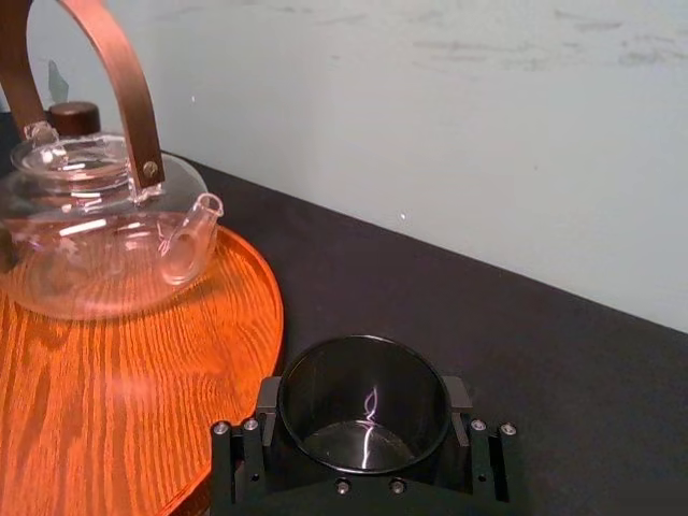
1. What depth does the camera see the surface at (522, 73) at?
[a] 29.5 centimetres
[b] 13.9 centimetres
a
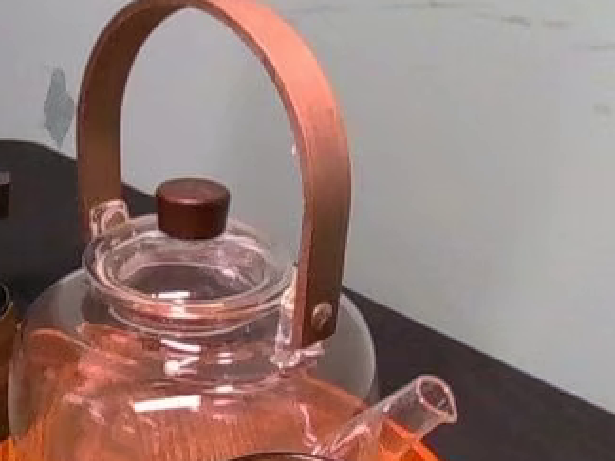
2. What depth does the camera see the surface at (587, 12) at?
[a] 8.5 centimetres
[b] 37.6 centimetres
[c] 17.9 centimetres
b
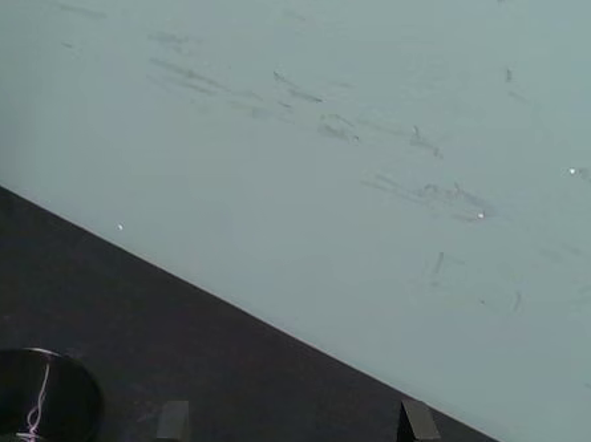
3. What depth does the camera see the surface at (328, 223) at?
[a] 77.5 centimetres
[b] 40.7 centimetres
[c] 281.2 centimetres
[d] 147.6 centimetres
b
